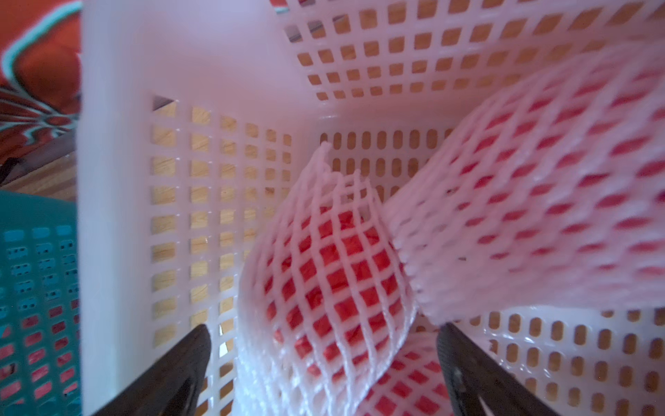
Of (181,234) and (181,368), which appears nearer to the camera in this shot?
(181,368)

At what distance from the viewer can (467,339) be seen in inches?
3.28

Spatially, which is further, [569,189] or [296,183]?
[296,183]

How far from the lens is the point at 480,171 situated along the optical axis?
0.075m

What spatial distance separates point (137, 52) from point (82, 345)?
0.098 metres

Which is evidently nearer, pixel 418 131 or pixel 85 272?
pixel 85 272

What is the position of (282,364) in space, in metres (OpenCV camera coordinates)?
(-0.016, 0.054, 0.084)

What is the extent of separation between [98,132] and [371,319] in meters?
0.111

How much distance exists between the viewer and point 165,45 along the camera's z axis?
84 mm

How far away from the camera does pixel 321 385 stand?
81 millimetres

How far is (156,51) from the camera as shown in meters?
0.083

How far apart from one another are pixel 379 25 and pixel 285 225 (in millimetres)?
84

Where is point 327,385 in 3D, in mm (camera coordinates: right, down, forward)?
(1, 59, 81)

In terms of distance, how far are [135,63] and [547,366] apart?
23.0 centimetres

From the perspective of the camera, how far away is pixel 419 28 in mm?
92

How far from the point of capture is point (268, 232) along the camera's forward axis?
0.100 meters

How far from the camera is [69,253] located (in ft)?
0.597

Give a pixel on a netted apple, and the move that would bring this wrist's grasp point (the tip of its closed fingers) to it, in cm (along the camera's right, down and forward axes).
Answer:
(335, 288), offset (0.3, -2.2, -1.2)
